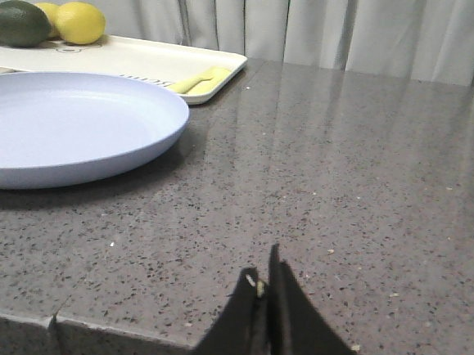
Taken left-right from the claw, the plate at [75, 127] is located 17.4 centimeters left.
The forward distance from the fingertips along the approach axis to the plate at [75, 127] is 26.9 centimeters.
